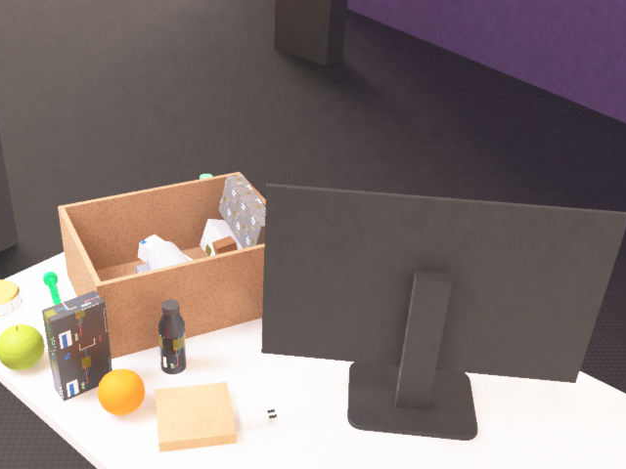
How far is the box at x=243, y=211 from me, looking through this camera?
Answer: 1.56 m
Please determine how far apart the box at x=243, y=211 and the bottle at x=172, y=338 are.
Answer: 0.34 m
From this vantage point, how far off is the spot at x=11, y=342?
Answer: 1.31 m
